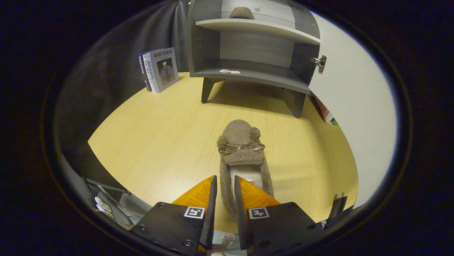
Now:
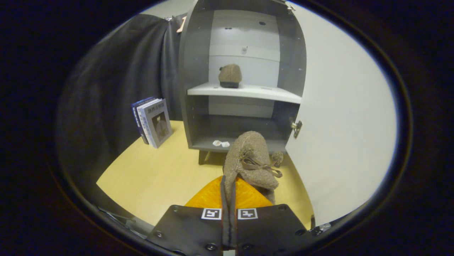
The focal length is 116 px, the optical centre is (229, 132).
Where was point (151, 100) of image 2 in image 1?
[159, 49]
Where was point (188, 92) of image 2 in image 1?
[196, 23]
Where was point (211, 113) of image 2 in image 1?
[222, 57]
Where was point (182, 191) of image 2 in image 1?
[174, 130]
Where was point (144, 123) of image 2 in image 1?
[148, 67]
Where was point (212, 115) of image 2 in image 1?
[224, 59]
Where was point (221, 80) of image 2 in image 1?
[232, 16]
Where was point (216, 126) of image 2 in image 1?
[226, 64]
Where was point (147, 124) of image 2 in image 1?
[151, 67]
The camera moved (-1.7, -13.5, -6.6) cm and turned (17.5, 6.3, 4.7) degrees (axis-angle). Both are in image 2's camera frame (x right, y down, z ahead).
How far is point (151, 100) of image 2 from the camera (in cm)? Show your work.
In image 1: (159, 49)
Lens distortion: too large to triangulate
Depth by eye ≈ 48.3 cm
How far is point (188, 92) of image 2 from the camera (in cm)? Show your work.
In image 1: (196, 23)
Lens distortion: too large to triangulate
Depth by eye ≈ 28.7 cm
